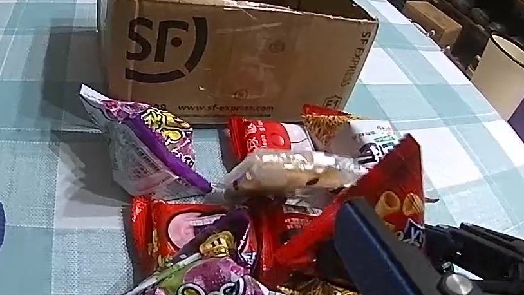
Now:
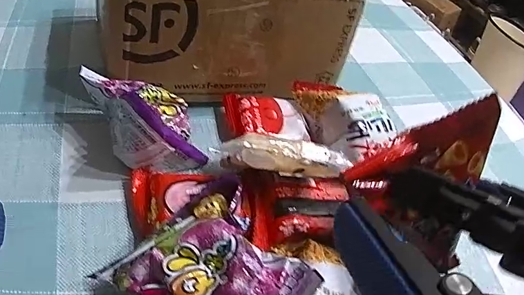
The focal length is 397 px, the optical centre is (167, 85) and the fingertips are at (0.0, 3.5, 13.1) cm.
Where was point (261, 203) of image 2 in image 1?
[268, 235]
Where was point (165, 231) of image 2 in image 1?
[168, 268]
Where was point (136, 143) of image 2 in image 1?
[138, 171]
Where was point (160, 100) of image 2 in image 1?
[164, 125]
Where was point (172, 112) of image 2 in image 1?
[176, 137]
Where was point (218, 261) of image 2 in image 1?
out of view
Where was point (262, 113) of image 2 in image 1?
[268, 139]
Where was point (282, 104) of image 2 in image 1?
[290, 129]
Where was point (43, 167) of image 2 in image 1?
[38, 189]
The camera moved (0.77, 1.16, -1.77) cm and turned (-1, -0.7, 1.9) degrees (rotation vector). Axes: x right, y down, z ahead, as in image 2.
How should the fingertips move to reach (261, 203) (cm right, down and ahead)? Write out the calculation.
In image 1: (268, 235)
Lens distortion: too large to triangulate
Depth ≈ 25.9 cm
Right of the camera ≈ 6.4 cm
Down from the camera ≈ 8.1 cm
Offset = (right, down, depth) - fingertips = (6.4, 8.1, 25.9) - (0.0, 3.5, 13.1) = (6.4, 4.6, 12.8) cm
Would the fingertips close on that exact spot? no
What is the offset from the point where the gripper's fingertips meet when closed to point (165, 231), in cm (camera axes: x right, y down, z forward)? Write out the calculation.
In image 1: (168, 268)
Lens distortion: too large to triangulate
Depth ≈ 22.3 cm
Right of the camera ≈ -0.1 cm
Down from the camera ≈ 8.6 cm
Offset = (right, down, depth) - fingertips = (-0.1, 8.6, 22.3) - (0.0, 3.5, 13.1) = (-0.1, 5.1, 9.2) cm
Would the fingertips close on that exact spot? no
